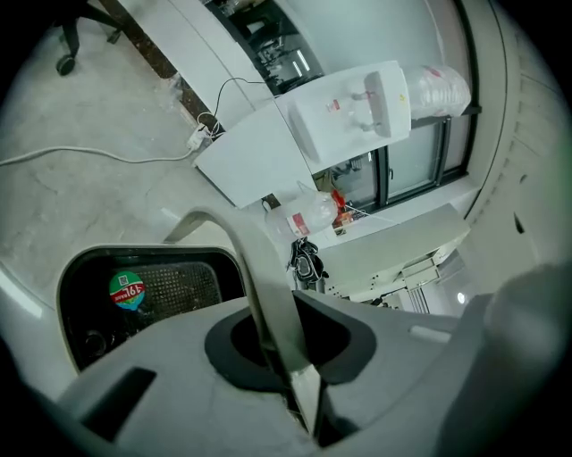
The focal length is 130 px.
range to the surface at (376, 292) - 177 cm
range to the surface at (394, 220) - 131 cm
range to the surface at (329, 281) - 132 cm
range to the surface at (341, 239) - 148 cm
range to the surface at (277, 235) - 91 cm
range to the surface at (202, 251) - 19 cm
